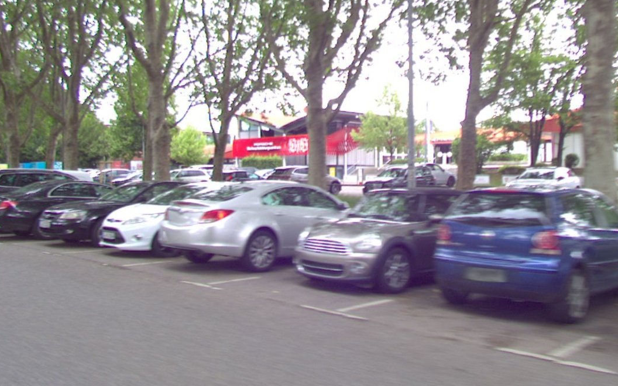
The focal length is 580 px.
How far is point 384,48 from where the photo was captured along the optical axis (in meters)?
30.0

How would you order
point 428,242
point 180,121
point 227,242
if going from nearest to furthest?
point 428,242 < point 227,242 < point 180,121

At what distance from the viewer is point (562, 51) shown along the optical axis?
1547 inches

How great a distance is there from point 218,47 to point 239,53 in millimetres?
2798

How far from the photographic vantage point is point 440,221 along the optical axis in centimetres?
677

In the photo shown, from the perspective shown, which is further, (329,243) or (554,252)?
(329,243)

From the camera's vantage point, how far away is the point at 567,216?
237 inches

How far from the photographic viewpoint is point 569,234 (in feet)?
19.0

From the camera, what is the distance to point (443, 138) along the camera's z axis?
237ft

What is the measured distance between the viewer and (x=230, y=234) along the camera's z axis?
918 centimetres

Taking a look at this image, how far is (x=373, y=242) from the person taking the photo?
25.1 feet

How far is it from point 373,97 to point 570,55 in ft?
53.1

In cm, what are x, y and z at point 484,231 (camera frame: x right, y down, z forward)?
(194, 42, 631)

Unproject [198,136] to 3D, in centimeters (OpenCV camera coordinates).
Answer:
(-1288, -646, 6954)

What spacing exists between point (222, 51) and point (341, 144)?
25.7 m

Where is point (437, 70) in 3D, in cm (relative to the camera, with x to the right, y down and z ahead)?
(672, -621, 2974)

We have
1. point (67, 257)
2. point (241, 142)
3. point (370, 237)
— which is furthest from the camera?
point (241, 142)

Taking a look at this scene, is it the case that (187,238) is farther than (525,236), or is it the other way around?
(187,238)

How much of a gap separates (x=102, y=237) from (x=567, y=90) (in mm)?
30810

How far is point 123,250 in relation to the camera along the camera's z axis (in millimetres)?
11188

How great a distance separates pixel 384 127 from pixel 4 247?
3723cm

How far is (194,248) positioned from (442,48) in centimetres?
2474

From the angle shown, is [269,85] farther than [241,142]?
No
